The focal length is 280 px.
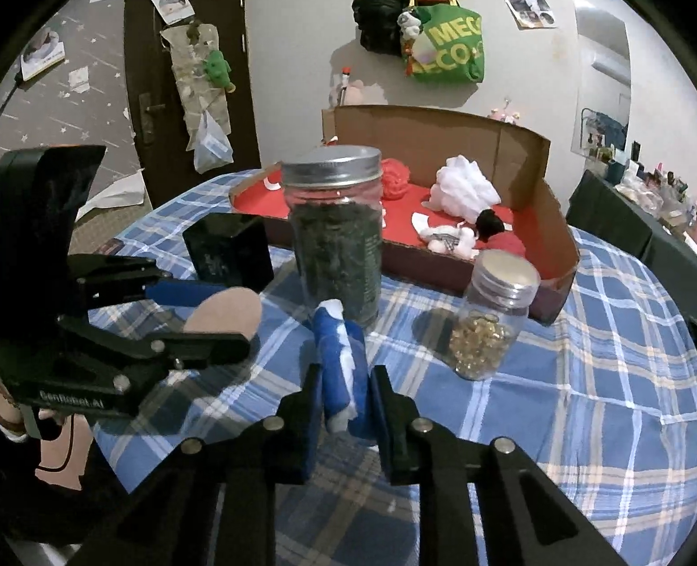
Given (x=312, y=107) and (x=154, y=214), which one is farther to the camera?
(x=312, y=107)

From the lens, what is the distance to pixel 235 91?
1208 mm

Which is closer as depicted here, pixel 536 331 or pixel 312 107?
pixel 536 331

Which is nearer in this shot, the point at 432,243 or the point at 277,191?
the point at 432,243

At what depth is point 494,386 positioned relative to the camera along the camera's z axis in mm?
156

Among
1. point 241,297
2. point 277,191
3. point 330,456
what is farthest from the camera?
point 277,191

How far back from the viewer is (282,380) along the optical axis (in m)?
0.171

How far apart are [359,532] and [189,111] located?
5.058 feet

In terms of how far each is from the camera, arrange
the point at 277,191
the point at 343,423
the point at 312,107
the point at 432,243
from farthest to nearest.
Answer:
the point at 312,107
the point at 277,191
the point at 432,243
the point at 343,423

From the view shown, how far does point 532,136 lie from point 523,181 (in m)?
0.076

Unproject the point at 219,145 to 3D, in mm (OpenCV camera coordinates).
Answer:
(-627, -689, 1117)

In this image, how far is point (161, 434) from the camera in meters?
0.131

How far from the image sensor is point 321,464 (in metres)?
0.126

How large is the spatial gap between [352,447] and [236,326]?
0.308ft

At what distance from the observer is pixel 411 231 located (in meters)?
0.309

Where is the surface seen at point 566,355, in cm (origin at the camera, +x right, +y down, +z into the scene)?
(17.8, 5.5, 16.5)

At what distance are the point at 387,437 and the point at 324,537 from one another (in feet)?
0.276

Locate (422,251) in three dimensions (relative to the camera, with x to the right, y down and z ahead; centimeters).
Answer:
(5.8, -2.5, 20.9)

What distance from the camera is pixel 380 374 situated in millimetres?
106

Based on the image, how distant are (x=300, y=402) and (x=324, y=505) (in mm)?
76

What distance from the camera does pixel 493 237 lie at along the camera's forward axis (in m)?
0.255

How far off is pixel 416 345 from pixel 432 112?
359mm

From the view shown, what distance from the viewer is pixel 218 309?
151 millimetres
